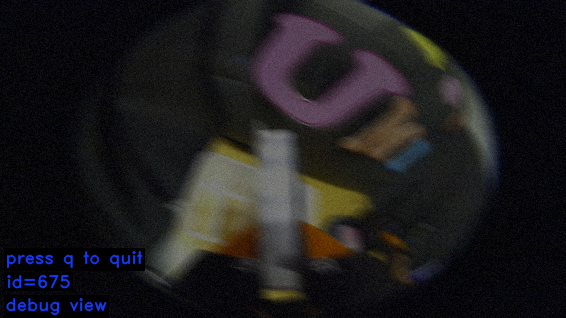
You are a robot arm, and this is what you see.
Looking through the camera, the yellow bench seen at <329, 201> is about 738 millimetres away.
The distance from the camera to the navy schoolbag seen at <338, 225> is 575 millimetres.
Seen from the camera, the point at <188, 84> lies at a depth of 257 millimetres.
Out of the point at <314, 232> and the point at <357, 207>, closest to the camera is the point at <314, 232>.
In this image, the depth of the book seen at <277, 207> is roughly 106 millimetres.
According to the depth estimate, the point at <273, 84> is 283 millimetres from the camera.
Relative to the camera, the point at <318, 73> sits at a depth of 246 millimetres.
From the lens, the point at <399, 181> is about 761 millimetres away.
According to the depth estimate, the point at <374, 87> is 197 millimetres from the camera.
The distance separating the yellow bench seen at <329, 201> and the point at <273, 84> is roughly 703 millimetres.
